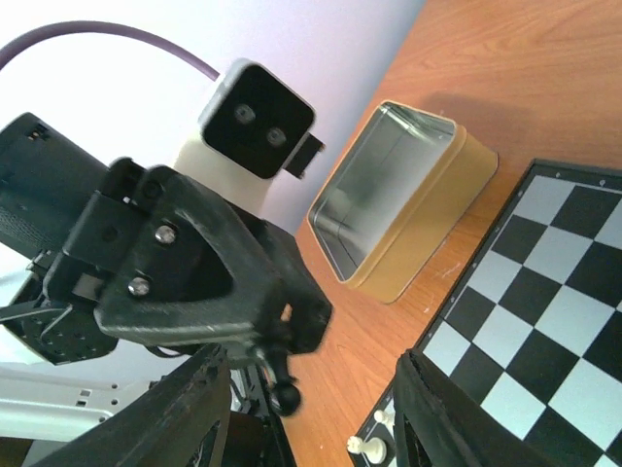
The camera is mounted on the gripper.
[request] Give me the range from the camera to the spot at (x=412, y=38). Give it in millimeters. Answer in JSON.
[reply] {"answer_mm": 622}
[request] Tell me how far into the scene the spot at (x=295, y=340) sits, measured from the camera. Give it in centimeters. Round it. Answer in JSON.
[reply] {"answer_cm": 11}
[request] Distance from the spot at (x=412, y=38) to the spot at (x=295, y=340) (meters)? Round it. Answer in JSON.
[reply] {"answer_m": 0.64}
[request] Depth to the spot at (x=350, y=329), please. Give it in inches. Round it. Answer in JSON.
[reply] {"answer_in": 17}
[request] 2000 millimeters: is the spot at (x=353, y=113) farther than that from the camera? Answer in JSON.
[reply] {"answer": false}
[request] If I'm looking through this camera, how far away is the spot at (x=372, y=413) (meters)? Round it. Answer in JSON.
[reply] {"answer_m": 0.32}
